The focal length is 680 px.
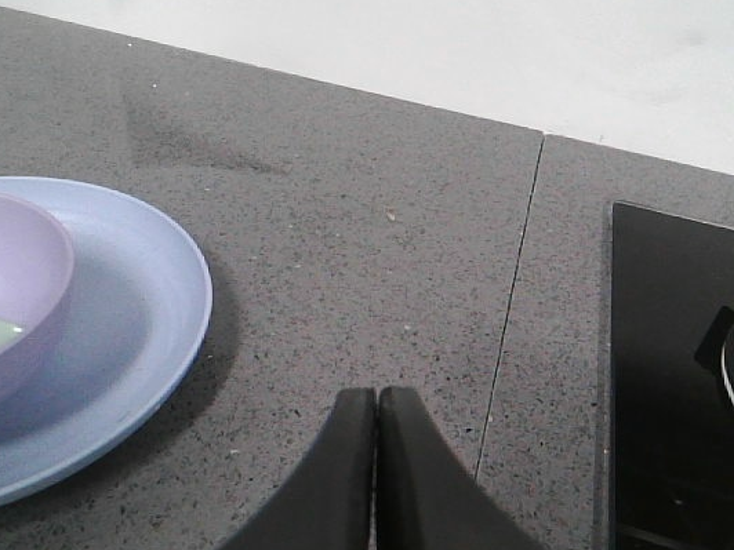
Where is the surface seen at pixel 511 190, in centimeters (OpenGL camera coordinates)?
(11.1, 6.5, -52.3)

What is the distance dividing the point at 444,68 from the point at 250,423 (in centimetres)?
39.3

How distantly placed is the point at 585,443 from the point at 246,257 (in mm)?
220

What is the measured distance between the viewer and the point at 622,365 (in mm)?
378

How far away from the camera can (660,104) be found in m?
0.563

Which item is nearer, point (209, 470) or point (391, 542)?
point (391, 542)

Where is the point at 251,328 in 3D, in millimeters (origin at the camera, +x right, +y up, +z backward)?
(-62, -29, -371)

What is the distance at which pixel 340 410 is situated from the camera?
10.7 cm

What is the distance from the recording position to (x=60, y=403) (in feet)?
1.027

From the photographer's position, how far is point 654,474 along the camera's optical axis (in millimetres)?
321

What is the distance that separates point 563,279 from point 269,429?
0.733 ft

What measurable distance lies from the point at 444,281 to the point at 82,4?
482 mm

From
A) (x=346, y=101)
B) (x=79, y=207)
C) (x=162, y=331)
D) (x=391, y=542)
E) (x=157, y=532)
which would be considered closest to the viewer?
(x=391, y=542)

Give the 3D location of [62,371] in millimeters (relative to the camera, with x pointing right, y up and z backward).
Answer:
(-143, -45, -329)

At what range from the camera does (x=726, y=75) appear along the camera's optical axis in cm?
53.5

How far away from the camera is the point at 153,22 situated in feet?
2.152

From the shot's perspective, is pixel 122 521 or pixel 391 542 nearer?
pixel 391 542

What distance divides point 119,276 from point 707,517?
0.315 m

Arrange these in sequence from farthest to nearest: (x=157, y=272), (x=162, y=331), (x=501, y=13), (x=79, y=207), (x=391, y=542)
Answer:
(x=501, y=13)
(x=79, y=207)
(x=157, y=272)
(x=162, y=331)
(x=391, y=542)

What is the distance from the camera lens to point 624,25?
1.758ft

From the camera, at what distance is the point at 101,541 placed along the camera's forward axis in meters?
0.272

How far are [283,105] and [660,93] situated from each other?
1.028ft

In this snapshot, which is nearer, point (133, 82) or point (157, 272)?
point (157, 272)
